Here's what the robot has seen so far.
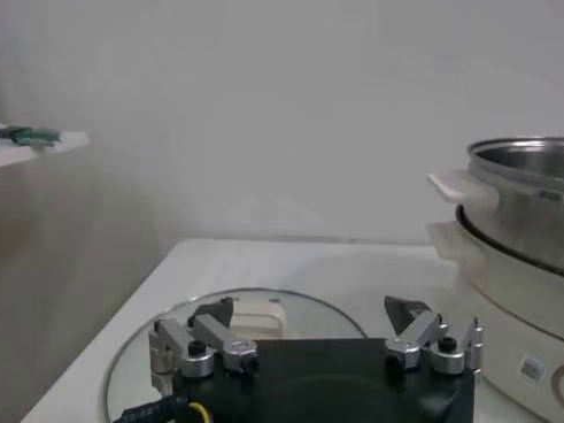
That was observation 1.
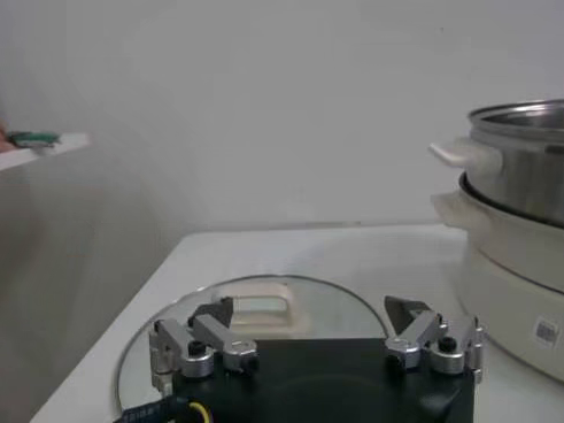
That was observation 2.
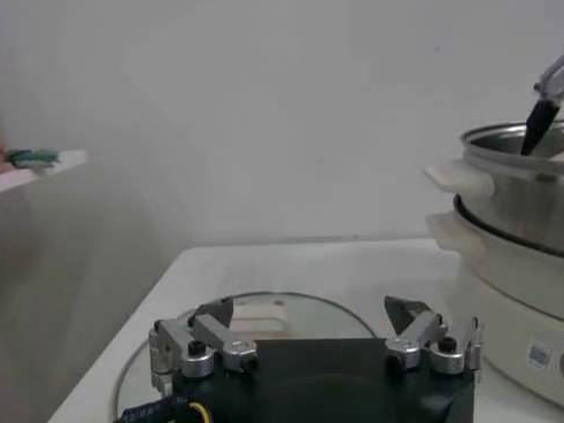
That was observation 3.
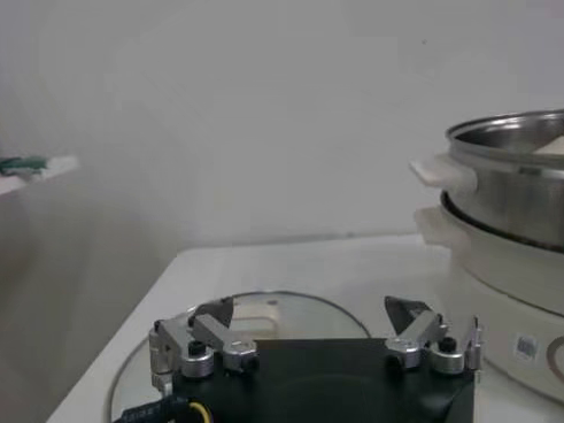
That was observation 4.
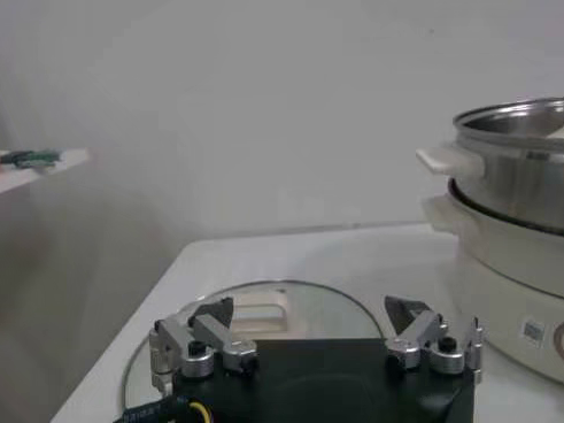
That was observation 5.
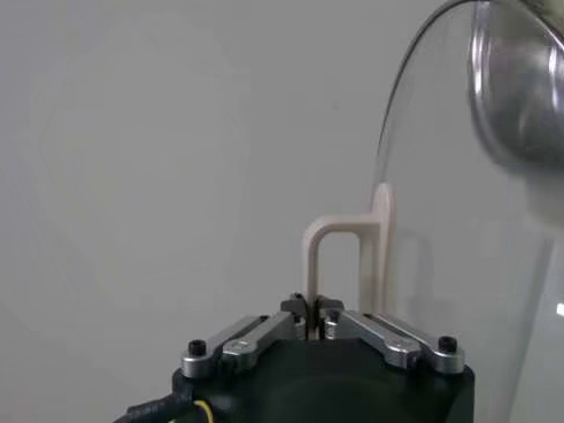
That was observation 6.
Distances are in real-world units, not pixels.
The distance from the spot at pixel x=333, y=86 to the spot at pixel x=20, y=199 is 46.8cm.
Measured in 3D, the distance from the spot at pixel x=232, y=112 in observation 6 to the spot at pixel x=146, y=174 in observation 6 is 14.7cm.
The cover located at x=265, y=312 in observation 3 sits 37.8cm from the camera.
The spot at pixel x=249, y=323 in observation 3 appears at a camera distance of 37.2cm.
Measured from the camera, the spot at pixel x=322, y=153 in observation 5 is 67.0cm away.
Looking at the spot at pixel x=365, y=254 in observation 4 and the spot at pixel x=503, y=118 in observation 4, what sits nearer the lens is the spot at pixel x=503, y=118 in observation 4.
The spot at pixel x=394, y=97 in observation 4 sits 62.0cm from the camera.
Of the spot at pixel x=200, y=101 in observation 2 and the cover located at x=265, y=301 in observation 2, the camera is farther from the spot at pixel x=200, y=101 in observation 2.
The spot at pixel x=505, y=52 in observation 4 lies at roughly 58.3cm from the camera.
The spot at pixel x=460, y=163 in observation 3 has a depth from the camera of 36.1cm.
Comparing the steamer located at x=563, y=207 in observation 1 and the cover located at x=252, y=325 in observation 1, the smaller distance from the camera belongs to the steamer.
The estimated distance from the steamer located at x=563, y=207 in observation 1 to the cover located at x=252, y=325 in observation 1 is 28.6cm.
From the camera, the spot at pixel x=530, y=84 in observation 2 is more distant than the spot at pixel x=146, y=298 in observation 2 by 8.3cm.
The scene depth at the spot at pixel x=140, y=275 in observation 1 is 78.0cm.
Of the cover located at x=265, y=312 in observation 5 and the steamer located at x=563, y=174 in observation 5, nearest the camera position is the steamer.
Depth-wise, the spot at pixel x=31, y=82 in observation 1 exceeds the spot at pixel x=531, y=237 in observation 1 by 37.5cm.
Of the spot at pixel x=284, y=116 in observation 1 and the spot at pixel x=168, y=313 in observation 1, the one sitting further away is the spot at pixel x=284, y=116 in observation 1.
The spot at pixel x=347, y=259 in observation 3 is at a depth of 63.0cm.
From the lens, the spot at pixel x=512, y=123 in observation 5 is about 43.3cm away.
